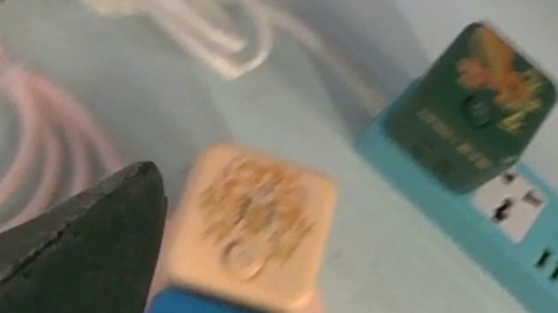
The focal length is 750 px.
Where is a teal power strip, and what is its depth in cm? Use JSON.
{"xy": [513, 225], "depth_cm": 38.8}
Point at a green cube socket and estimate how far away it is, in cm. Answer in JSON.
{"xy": [466, 119], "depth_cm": 33.4}
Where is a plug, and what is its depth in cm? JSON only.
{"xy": [251, 216], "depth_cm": 27.9}
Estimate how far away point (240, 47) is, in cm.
37.9
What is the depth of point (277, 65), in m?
0.411
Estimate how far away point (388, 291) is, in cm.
37.9
